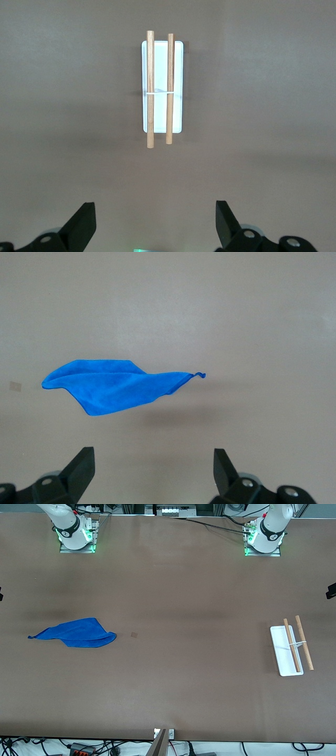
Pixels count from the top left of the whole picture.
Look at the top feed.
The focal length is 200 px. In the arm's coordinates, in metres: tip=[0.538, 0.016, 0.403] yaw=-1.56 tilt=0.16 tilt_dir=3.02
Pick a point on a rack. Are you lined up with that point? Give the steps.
Rack: pixel (160, 68)
Going straight down, the gripper lands at: (167, 122)
Offset right in the image ≈ -0.020 m
Offset up in the image ≈ 0.121 m
Image right, in the arm's axes = (cos(yaw), sin(yaw)) = (cos(-1.56), sin(-1.56)) = (0.011, -1.000)
Image up, in the arm's axes = (-sin(yaw), cos(yaw)) = (1.000, 0.011)
Move = offset right · image right + offset up · image up = -0.020 · (0.011, -1.000) + 0.121 · (1.000, 0.011) = (0.121, 0.021) m
New position = tip + move = (0.538, 0.016) + (0.121, 0.021) = (0.659, 0.037) m
Length of the move = √(0.121² + 0.021²) = 0.123 m
Lined up (within 0.02 m)? 0.123 ≥ 0.02, so no
